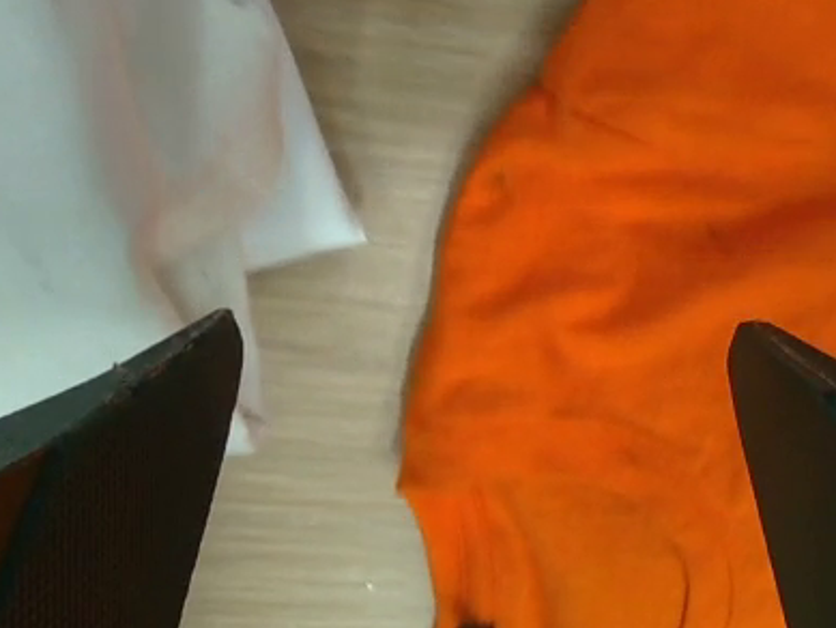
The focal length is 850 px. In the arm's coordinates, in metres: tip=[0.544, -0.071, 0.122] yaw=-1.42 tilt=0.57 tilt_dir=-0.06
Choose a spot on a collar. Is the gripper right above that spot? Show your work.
Collar: pixel (553, 590)
Going straight down, the gripper lands at: (449, 181)
Error right in the image ~ 0.035 m
Error up in the image ~ -0.155 m
Image right, in the arm's axes = (cos(yaw), sin(yaw)) = (cos(-1.42), sin(-1.42)) = (0.150, -0.989)
Image up, in the arm's axes = (-sin(yaw), cos(yaw)) = (0.989, 0.150)
Move = error right * image right + error up * image up = 0.035 * (0.150, -0.989) + (-0.155) * (0.989, 0.150) = (-0.148, -0.058) m
Goal = tip + move = (0.544, -0.071) + (-0.148, -0.058) = (0.396, -0.129) m
Distance to move = sqrt((-0.148)**2 + (-0.058)**2) = 0.159 m
Lined up (within 0.02 m)? 0.159 >= 0.02, so no
